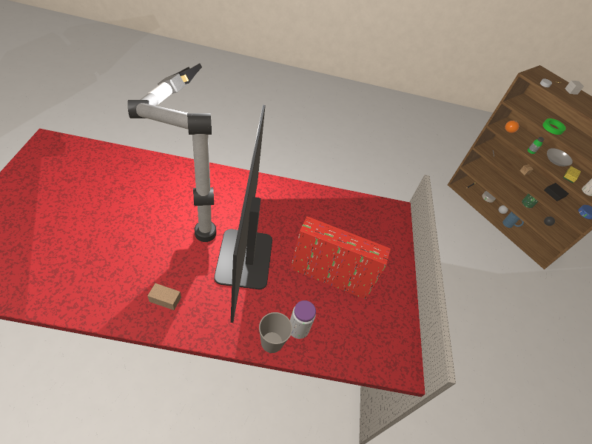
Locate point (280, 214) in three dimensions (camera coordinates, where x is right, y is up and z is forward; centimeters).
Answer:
(-5.9, 2.6, 145.6)

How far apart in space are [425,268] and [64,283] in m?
1.13

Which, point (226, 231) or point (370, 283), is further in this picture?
point (226, 231)

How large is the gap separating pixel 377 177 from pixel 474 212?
686 millimetres

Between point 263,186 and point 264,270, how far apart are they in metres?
0.39

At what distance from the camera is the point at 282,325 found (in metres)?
1.12

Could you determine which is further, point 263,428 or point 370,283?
point 263,428

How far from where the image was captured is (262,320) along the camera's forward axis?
1079 millimetres

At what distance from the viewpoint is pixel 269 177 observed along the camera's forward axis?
5.152 ft

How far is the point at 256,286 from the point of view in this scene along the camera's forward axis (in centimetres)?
124.3

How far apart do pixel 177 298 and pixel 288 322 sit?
341 millimetres

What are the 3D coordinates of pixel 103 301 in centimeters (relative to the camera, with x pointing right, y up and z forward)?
(-56.3, -23.3, 115.1)

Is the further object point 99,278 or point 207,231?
point 207,231

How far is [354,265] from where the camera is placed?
117.5cm

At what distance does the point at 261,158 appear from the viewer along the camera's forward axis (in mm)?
2653

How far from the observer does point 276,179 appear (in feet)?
5.14

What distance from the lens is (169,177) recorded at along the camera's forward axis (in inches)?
58.76
